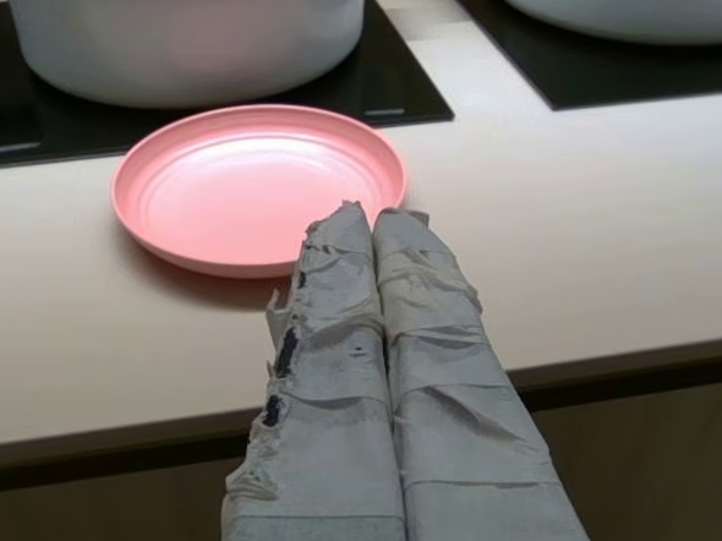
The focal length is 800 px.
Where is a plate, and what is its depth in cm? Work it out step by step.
Pixel: (255, 184)
Opposite edges: (110, 191), (406, 191)
Span in pixels = 406 - 110 = 296 px
Actual span ~ 19.4 cm
Distance = focal length * actual span / span in pixels = 800 * 19.4 / 296 = 52.4 cm
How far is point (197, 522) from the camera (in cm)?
45.9
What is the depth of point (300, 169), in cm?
57.1
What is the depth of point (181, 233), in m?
0.519
